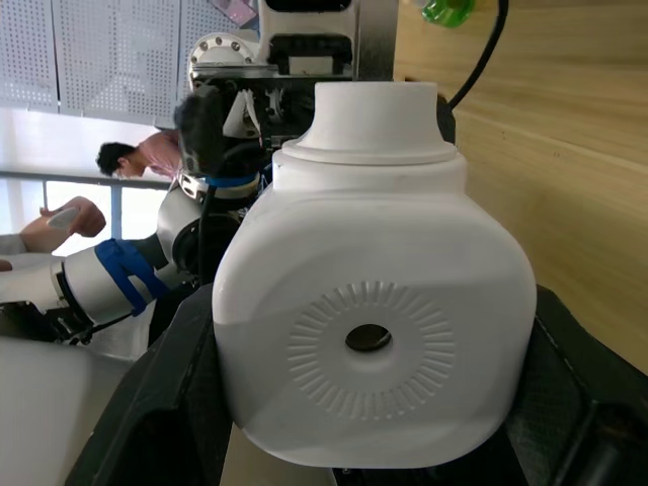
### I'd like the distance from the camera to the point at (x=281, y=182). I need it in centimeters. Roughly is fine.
7 centimeters

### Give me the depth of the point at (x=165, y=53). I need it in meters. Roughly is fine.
1.31 meters

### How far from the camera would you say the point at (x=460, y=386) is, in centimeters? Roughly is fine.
7 centimeters

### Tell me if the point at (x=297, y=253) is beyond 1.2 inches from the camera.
Yes

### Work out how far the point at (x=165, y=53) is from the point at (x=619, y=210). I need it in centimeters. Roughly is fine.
144 centimeters

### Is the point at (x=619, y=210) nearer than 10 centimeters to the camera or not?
No

